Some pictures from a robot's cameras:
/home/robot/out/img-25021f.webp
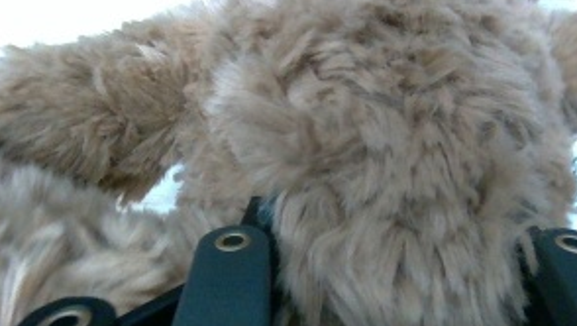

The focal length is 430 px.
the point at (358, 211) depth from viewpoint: 76 millimeters
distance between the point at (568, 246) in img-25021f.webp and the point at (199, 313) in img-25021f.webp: 63 millimeters
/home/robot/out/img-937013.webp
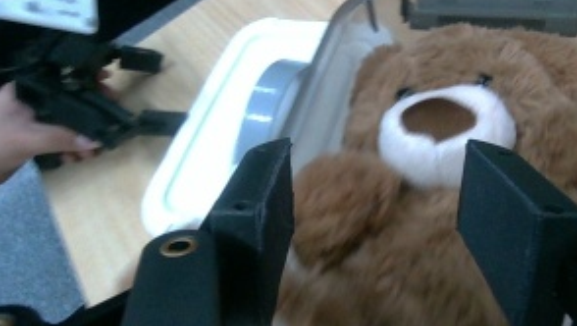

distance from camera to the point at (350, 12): 251 millimeters
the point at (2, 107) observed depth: 379 millimeters
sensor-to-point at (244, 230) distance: 75 millimeters
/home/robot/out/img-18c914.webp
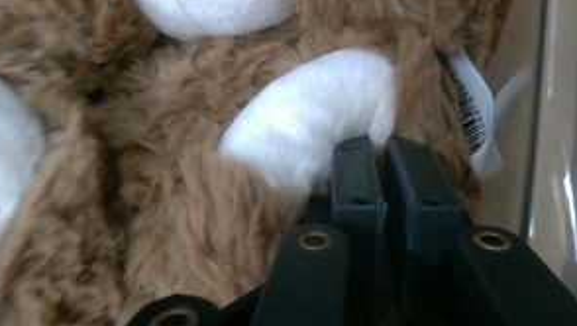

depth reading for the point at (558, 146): 181 millimeters
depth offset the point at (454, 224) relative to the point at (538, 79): -114 millimeters
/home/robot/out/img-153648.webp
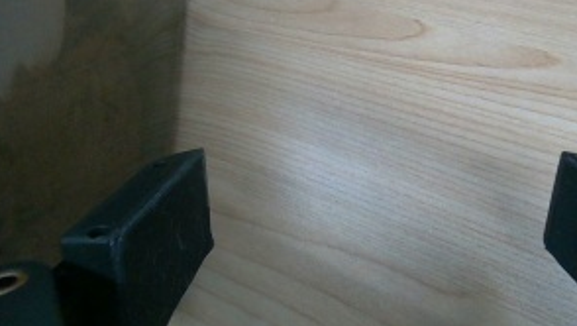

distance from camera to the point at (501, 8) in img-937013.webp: 226 millimeters
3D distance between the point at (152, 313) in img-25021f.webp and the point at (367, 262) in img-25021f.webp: 37 millimeters
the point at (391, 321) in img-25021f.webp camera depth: 70 millimeters
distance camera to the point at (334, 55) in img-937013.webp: 243 millimeters
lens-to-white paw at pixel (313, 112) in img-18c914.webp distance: 100 millimeters
